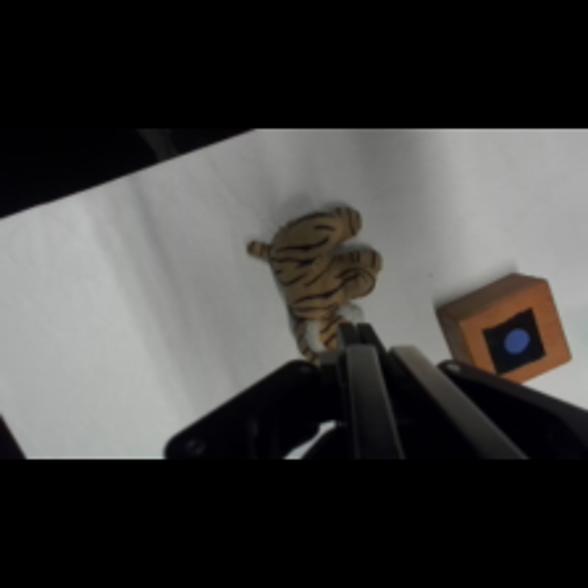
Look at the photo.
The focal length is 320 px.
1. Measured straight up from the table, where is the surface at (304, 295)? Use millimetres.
50 mm
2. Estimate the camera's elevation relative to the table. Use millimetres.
303 mm
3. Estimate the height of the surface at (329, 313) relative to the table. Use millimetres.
51 mm
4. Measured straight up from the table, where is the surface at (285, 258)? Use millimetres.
46 mm
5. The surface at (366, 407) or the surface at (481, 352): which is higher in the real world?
The surface at (366, 407)
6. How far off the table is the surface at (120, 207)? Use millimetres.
0 mm
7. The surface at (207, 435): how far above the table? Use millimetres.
227 mm
